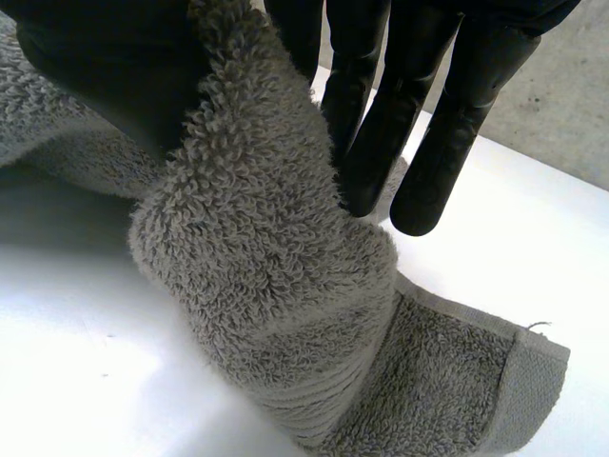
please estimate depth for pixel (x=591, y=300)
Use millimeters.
365 millimeters
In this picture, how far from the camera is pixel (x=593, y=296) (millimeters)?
369 millimeters
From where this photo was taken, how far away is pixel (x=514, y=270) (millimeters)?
373 millimeters
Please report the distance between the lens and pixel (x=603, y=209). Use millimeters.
485 millimeters
